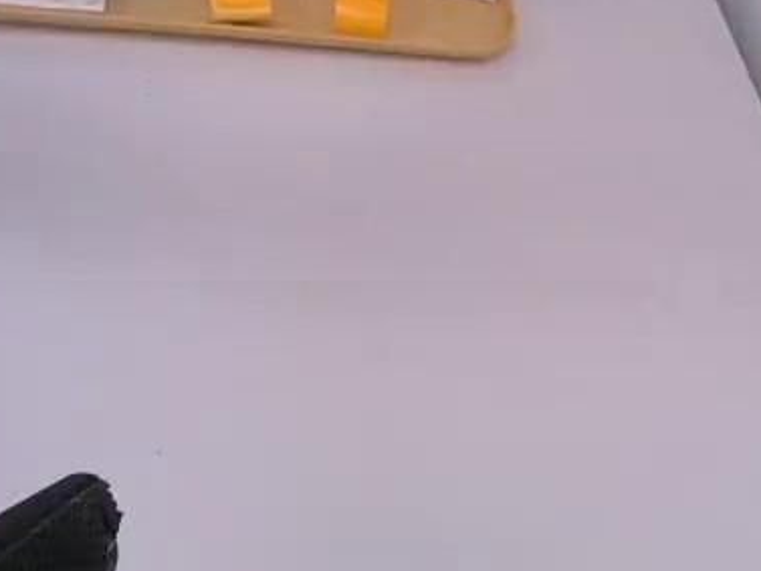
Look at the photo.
gripper advance to level with the yellow block at (x=362, y=3) ... 0.418 m
the yellow block at (x=362, y=3) offset left or right ... left 0.082 m
